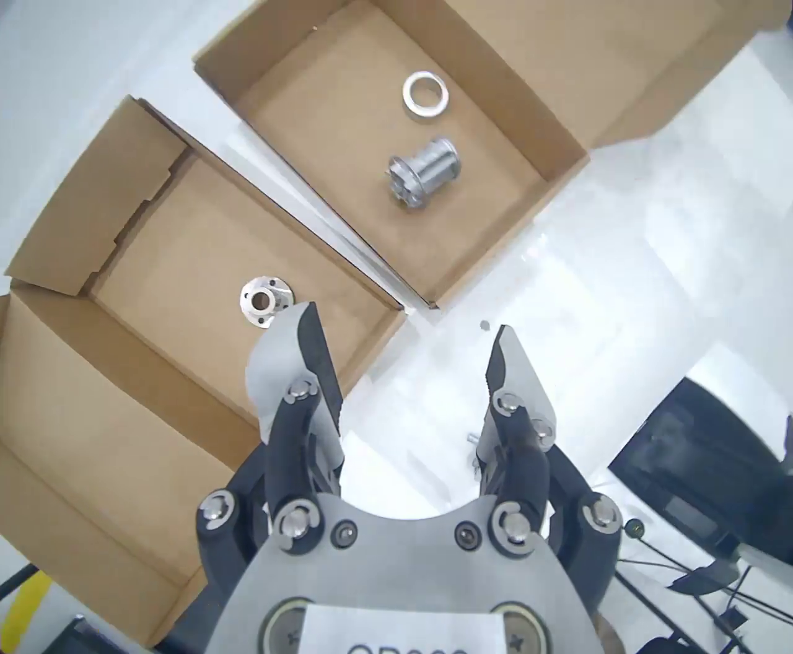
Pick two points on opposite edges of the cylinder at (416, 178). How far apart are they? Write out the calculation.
Actual span ≈ 7.1 cm
Opposite edges: (391, 189), (459, 161)
Span in the image = sqrt((459 - 391)^2 + (189 - 161)^2) = 74 px
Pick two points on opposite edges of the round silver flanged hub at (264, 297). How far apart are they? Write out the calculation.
Actual span ≈ 5.6 cm
Opposite edges: (244, 316), (283, 281)
Span in the image = sqrt((283 - 244)^2 + (316 - 281)^2) = 52 px
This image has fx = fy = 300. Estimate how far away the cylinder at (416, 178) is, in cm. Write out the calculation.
Distance from the camera = focal length * actual span / span in the image = 300 * 7.1 / 74 = 28.8 cm
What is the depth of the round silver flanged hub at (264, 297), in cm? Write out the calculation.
Distance from the camera = focal length * actual span / span in the image = 300 * 5.6 / 52 = 32.3 cm
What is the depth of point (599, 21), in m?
0.243
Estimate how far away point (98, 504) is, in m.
0.308
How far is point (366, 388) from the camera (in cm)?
33.9
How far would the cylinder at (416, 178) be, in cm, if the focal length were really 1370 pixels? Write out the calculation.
Distance from the camera = focal length * actual span / span in the image = 1370 * 7.1 / 74 = 131.4 cm
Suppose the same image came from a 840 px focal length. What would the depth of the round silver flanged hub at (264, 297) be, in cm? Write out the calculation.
Distance from the camera = focal length * actual span / span in the image = 840 * 5.6 / 52 = 90.5 cm
